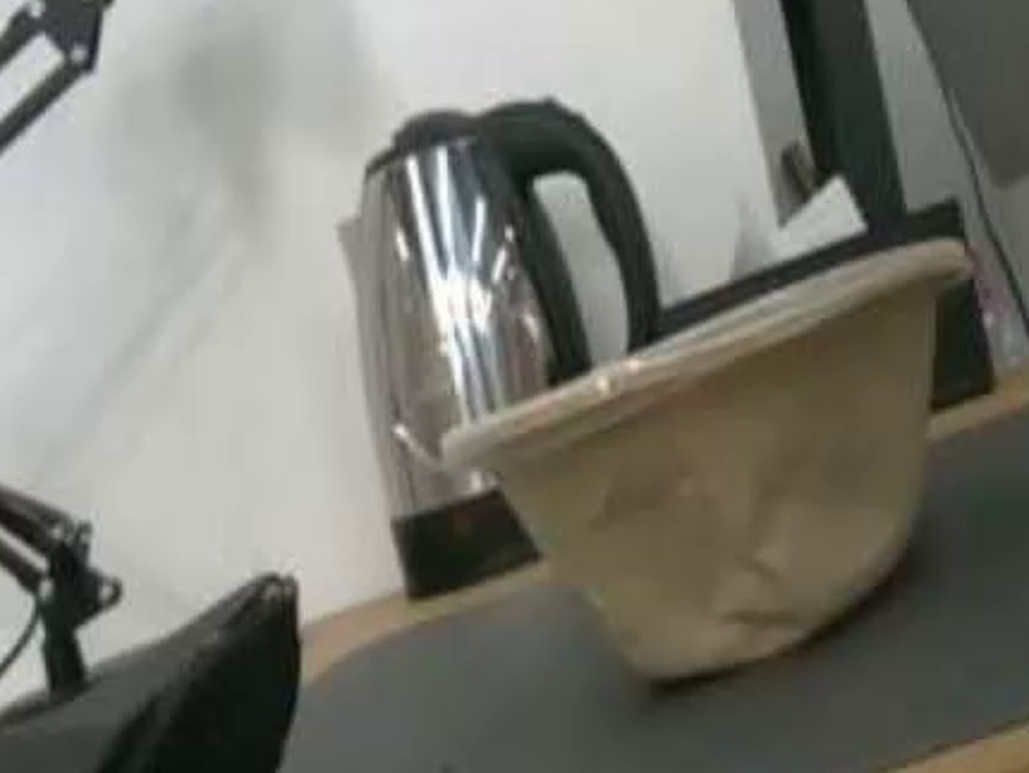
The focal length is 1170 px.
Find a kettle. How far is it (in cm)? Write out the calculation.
Pixel: (458, 264)
Endpoints: (365, 363), (657, 324)
Apparent span = sqrt((657 - 365)**2 + (363 - 324)**2) = 295 px
Physical span ~ 19.8 cm
Distance from the camera = focal length * physical span / apparent span = 1170 * 19.8 / 295 = 78.5 cm
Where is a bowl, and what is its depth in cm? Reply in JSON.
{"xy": [721, 484], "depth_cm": 30.8}
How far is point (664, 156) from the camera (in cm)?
88.9
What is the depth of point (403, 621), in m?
0.750
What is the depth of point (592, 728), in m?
0.349
